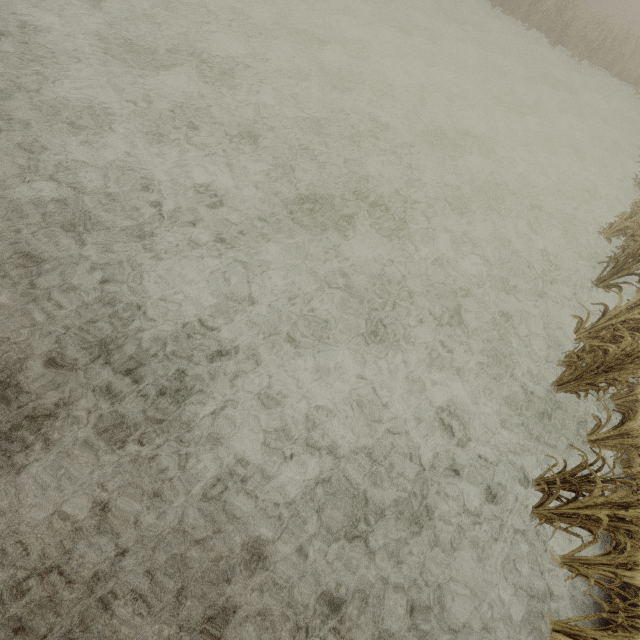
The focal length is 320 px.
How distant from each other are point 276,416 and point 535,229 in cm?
806

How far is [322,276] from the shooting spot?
17.2 ft

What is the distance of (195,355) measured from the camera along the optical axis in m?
3.97

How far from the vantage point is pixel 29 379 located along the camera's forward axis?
3.33 m

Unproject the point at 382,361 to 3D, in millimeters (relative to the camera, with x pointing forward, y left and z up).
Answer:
(4742, -926, -615)

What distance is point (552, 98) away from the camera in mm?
14273

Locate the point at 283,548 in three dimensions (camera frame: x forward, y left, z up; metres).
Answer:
(3.26, 0.37, -2.32)

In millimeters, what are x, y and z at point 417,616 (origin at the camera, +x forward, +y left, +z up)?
(3293, -1003, -3051)

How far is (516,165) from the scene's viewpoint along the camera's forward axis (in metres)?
9.73

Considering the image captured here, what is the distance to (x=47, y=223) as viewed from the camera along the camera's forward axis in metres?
4.23

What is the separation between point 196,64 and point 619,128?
724 inches

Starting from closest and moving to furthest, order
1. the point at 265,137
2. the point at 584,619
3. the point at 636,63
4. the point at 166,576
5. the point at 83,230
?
the point at 166,576, the point at 584,619, the point at 83,230, the point at 265,137, the point at 636,63

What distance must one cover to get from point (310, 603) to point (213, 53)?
1050 cm

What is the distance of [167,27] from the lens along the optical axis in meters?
7.60

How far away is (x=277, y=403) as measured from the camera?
3.98 meters

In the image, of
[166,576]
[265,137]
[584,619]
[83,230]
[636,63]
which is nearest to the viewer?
[166,576]

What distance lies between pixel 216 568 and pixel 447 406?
346cm

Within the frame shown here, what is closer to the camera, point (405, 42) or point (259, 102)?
point (259, 102)

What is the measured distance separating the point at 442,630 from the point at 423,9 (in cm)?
2235

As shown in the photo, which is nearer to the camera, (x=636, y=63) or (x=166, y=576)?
(x=166, y=576)

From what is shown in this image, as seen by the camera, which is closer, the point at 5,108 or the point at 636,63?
the point at 5,108

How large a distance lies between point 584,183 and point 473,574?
12.2 meters

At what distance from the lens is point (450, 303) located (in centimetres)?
580
